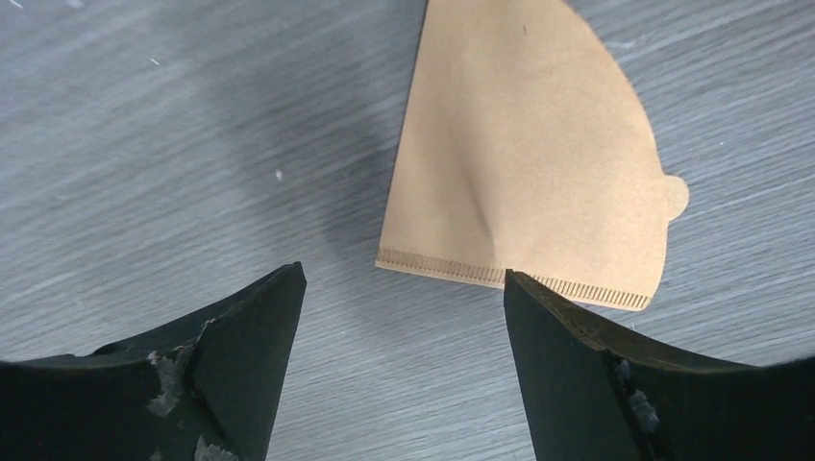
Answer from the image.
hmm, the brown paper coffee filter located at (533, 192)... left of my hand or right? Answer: Right.
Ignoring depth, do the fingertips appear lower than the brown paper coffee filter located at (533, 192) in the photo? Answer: Yes.
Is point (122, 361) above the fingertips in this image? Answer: No.
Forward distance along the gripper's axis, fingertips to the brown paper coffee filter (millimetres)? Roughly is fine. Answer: About 31mm.
